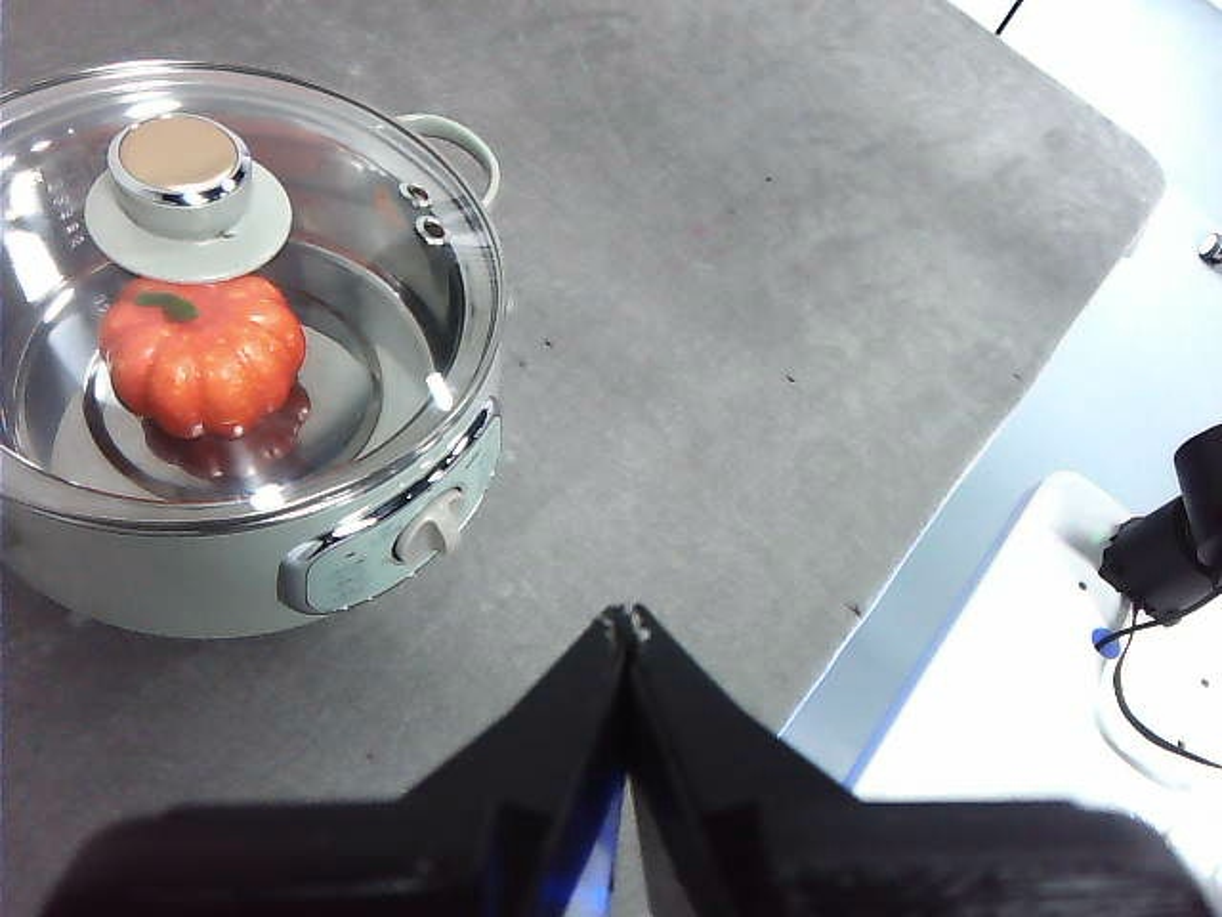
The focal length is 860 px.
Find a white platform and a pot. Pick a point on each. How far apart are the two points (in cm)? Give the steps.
White platform: pixel (1014, 707), depth ≈ 49.2 cm
Pot: pixel (382, 556), depth ≈ 37.1 cm
Offset in the image plane ≈ 33.8 cm
Depth offset = 49.2 - 37.1 = 12.1 cm
Distance = sqrt(offset in the image plane^2 + depth offset^2) = sqrt(33.8^2 + 12.1^2) = 35.9 cm
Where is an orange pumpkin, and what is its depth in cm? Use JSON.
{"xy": [203, 352], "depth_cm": 36.2}
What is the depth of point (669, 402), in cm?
55.2
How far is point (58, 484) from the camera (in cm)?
30.7
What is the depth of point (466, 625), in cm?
45.5
